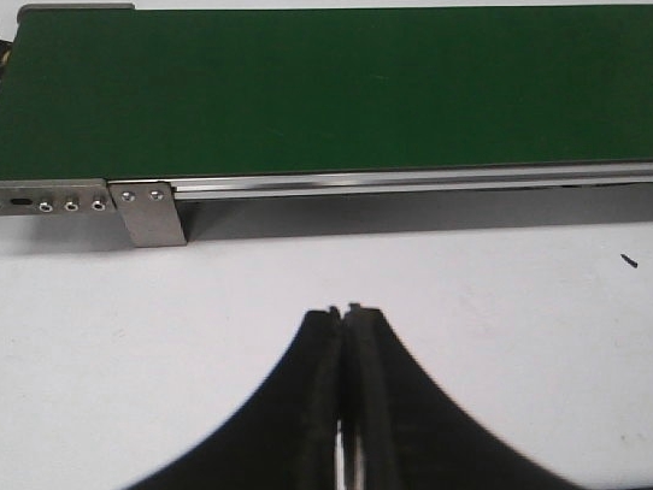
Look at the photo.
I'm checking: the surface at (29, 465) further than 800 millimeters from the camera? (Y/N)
N
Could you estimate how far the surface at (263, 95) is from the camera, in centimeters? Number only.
37.6
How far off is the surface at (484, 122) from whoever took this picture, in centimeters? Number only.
37.0
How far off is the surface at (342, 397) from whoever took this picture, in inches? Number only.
4.2
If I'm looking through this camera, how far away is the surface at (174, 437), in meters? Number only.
0.335
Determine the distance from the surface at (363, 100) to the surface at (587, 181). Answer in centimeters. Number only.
15.0
